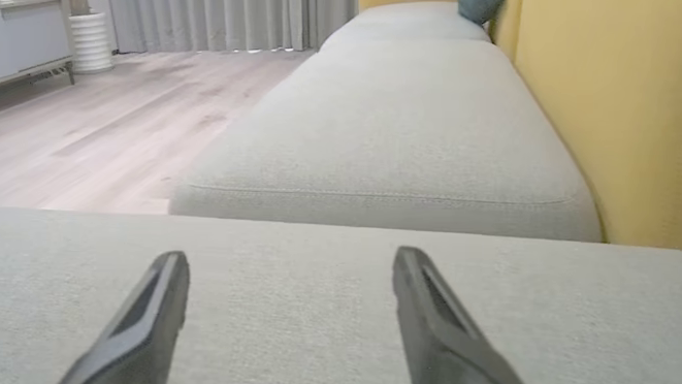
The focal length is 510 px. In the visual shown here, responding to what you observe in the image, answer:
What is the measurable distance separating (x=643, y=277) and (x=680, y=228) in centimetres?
20.6

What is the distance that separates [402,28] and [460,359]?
1.858m

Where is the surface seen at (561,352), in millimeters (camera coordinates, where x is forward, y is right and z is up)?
(305, 128, -94)

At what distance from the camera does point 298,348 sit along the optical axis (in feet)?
1.009

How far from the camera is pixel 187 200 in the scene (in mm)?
686

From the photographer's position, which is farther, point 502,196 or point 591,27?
point 591,27

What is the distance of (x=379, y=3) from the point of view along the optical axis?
2813mm

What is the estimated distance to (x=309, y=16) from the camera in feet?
12.353

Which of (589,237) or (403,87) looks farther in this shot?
(403,87)

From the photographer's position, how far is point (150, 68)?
337.9 cm

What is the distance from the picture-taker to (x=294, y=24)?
3.762 metres

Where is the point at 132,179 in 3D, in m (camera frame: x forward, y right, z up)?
(1.586, -0.674, 0.043)

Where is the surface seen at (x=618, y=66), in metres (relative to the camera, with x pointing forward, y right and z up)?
(0.672, 0.340, 0.153)

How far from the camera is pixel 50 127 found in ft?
7.136

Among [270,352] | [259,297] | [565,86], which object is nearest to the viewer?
[270,352]

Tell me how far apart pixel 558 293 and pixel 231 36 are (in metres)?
3.913

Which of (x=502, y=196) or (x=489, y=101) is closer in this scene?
(x=502, y=196)

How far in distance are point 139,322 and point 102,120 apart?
2.429m

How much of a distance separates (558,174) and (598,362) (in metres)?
0.412

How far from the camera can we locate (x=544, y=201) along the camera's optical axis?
63.1cm

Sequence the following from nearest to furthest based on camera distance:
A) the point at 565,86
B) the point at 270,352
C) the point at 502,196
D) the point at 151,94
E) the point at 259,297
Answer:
1. the point at 270,352
2. the point at 259,297
3. the point at 502,196
4. the point at 565,86
5. the point at 151,94

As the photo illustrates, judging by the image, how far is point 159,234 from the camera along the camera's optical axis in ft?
1.544

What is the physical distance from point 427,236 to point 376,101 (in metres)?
0.472
